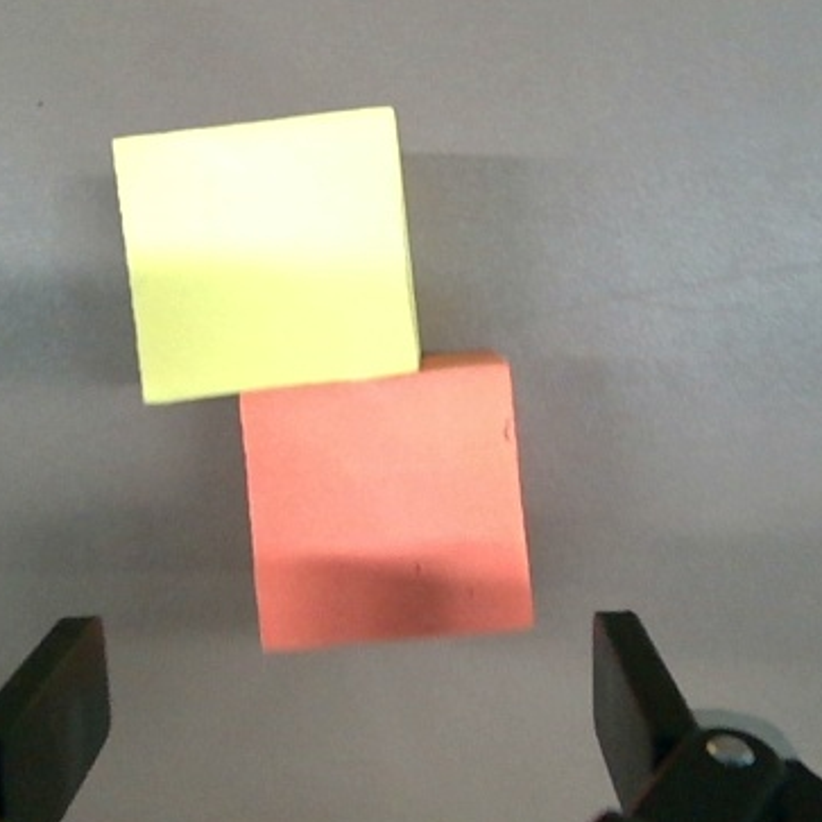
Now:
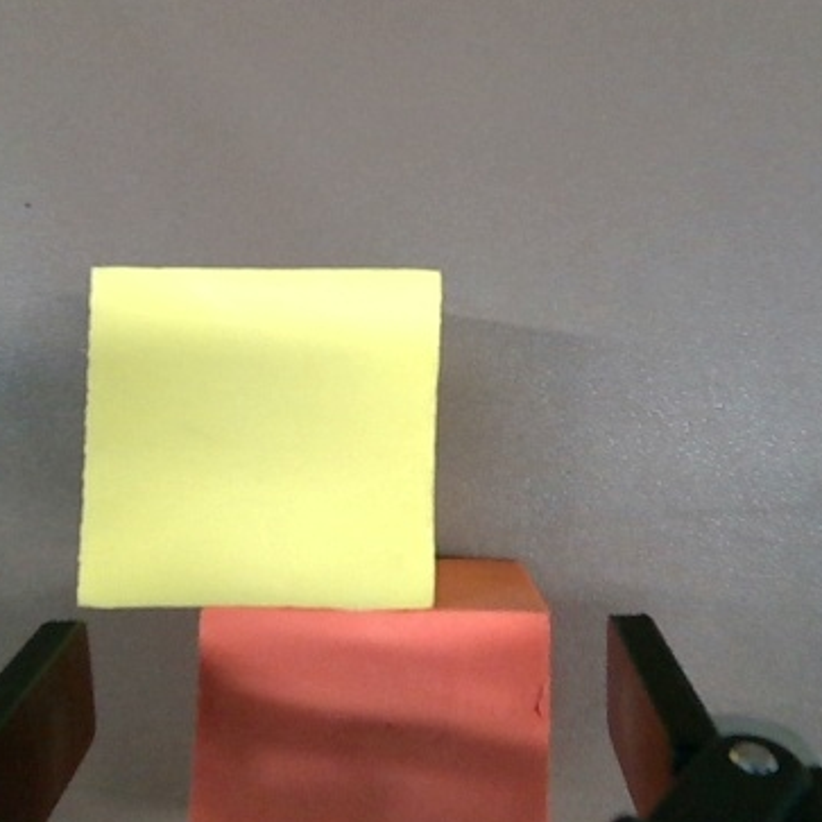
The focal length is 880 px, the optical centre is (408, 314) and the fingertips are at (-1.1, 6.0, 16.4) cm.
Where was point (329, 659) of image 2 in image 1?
[343, 420]
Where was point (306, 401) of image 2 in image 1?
[297, 221]
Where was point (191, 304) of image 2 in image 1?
[195, 157]
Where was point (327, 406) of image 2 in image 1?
[315, 223]
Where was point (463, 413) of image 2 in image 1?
[433, 234]
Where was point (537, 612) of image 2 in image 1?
[499, 364]
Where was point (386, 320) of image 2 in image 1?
[354, 149]
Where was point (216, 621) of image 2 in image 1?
[252, 404]
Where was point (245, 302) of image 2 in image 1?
[238, 149]
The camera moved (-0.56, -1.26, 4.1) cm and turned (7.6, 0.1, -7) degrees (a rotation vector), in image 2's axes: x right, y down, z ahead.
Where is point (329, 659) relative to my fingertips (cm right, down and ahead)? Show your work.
Match in image 1: (343, 420)
Lens distortion: small
Without the rotation = (343, 420) rotated by (-7.6, -0.1, 7) degrees = (320, 532)
Disparity in y = 532 - 659 = -127 px
Pixels from centre = 532 - 314 = 218 px
Depth = (focal length × move down - pixels from centre × move ahead) / disparity = (880 × (-1.26) - 218 × 4.1) / (-127) = (-1108.8 - 893.8) / (-127) = -2002.6 / (-127) = 15.8 cm
Right of the camera = (x - centre x) × depth / focal length = (329 - 408) × 15.8 / 880 = -1.4 cm
Down from the camera = (y - centre y) × depth / focal length = (659 - 314) × 15.8 / 880 = 6.2 cm
Offset = (right, down, depth) - fingertips = (-1.4, 6.2, 15.8) - (-1.1, 6.0, 16.4) = (-0.3, 0.2, -0.6) cm
Between the fingers? yes
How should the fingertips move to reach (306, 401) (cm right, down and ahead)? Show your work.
Match in image 1: (297, 221)
Lens distortion: small
Without the rotation = (297, 221) rotated by (-7.6, -0.1, 7) degrees = (301, 325)
Disparity in y = 325 - 401 = -76 px
Pixels from centre = 325 - 314 = 11 px
Depth = (focal length × move down - pixels from centre × move ahead) / disparity = (880 × (-1.26) - 11 × 4.1) / (-76) = (-1108.8 - 45.1) / (-76) = -1153.9 / (-76) = 15.2 cm
Right of the camera = (x - centre x) × depth / focal length = (306 - 408) × 15.2 / 880 = -1.8 cm
Down from the camera = (y - centre y) × depth / focal length = (401 - 314) × 15.2 / 880 = 1.5 cm
Offset = (right, down, depth) - fingertips = (-1.8, 1.5, 15.2) - (-1.1, 6.0, 16.4) = (-0.7, -4.5, -1.2) cm
Between the fingers? no
